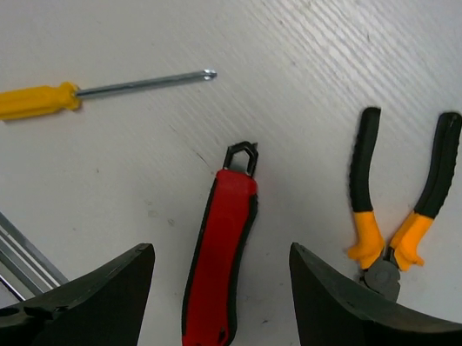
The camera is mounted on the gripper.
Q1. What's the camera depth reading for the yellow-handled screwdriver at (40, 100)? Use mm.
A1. 225 mm

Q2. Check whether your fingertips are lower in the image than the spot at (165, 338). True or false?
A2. false

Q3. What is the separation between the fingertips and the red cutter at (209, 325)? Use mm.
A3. 111 mm

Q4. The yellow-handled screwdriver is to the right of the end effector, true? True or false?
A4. false

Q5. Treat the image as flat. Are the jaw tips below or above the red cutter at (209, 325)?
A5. above

